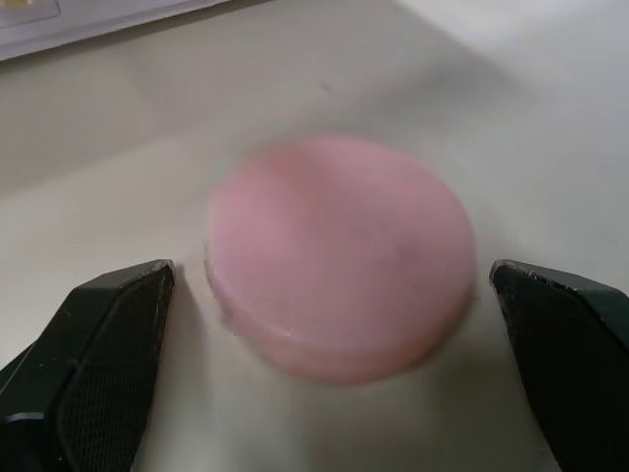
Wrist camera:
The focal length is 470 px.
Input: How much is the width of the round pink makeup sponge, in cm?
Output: 5.2 centimetres.
